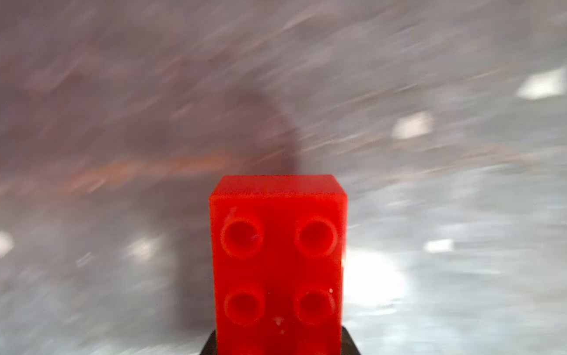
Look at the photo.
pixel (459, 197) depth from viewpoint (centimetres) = 11.0
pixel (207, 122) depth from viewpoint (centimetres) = 9.6
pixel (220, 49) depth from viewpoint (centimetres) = 9.2
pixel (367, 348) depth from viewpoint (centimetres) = 11.8
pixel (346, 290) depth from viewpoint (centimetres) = 11.3
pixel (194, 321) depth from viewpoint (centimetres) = 10.8
